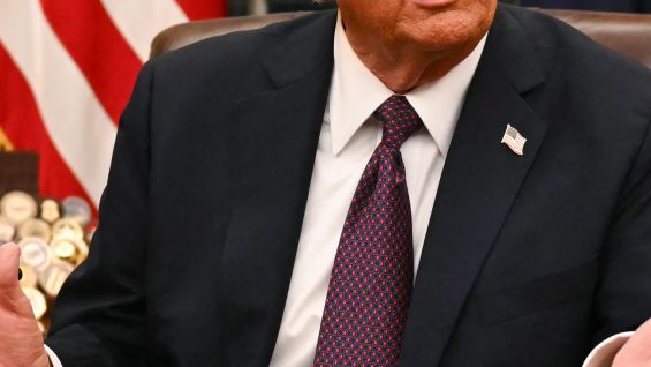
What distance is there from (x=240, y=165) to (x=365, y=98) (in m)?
0.18

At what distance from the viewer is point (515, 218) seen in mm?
1801

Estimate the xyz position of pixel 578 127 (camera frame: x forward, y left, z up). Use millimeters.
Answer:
(1878, -312, 69)

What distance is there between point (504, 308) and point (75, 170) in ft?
5.70

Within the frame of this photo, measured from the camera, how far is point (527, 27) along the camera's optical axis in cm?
205

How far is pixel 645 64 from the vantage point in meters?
2.24

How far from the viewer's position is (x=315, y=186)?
6.36ft

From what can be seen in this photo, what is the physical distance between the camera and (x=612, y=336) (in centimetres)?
160

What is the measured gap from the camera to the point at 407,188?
73.3 inches

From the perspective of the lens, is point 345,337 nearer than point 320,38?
Yes

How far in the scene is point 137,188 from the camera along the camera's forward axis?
6.58ft

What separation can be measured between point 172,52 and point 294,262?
44cm

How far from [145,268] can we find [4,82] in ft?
4.84

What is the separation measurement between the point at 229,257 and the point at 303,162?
0.16 m

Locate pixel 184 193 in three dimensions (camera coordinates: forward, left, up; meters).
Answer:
(1.95, 0.18, -0.01)

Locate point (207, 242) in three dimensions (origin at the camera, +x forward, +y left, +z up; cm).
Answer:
(190, 14, -7)

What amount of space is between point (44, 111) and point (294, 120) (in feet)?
4.85

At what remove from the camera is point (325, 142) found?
1983mm

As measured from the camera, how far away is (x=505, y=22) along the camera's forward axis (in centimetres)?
204
